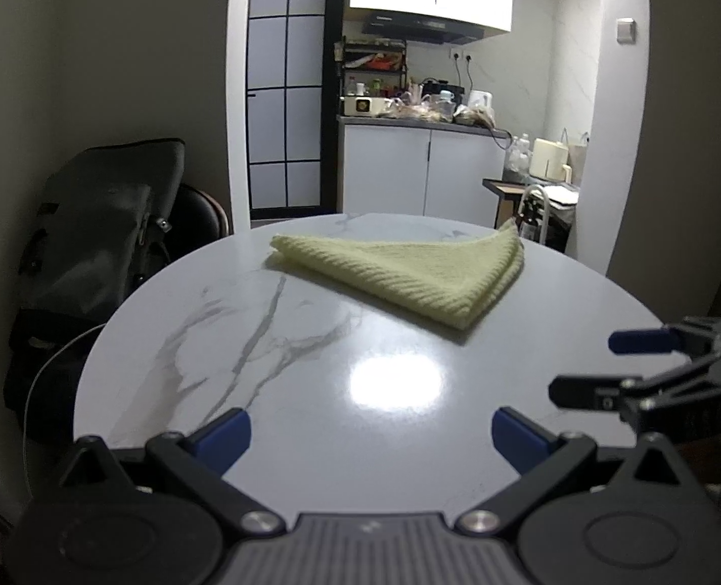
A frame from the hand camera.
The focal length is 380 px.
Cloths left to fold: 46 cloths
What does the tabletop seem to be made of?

It looks like polished marble or a glossy marble-look material.

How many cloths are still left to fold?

46 cloths

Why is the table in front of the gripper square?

The table isn't square; it has a rounded edge.

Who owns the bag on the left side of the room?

The photo doesn't show who owns the bag, so I can't tell.

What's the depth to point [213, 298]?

32.3cm.

